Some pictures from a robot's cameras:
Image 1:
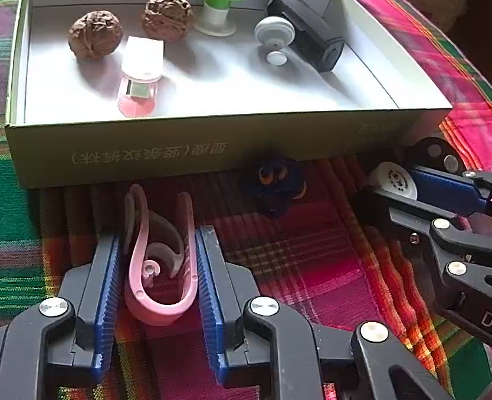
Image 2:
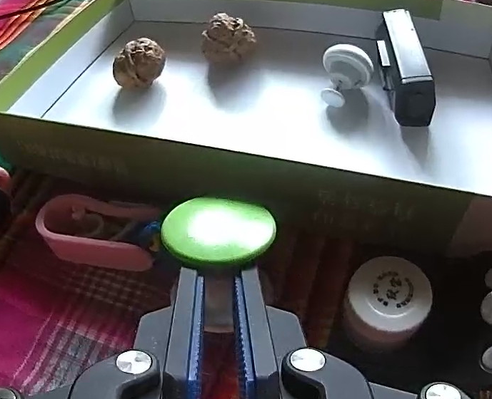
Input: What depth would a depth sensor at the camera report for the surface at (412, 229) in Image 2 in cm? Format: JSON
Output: {"answer_cm": 14.0}
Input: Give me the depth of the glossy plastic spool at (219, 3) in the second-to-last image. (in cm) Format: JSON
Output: {"answer_cm": 20.0}
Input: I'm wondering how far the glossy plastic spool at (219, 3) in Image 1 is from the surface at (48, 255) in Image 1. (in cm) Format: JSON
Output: {"answer_cm": 17.5}
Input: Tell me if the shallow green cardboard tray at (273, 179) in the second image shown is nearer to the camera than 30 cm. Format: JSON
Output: {"answer": true}
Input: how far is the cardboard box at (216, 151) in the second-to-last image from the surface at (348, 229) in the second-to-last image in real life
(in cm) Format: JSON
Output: {"answer_cm": 7.3}
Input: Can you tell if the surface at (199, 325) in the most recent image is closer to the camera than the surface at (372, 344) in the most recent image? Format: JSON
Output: {"answer": true}
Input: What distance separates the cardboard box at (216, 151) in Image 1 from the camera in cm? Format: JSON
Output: {"answer_cm": 14.0}
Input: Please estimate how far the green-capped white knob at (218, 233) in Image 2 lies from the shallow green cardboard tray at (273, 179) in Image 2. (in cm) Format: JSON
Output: {"answer_cm": 3.0}
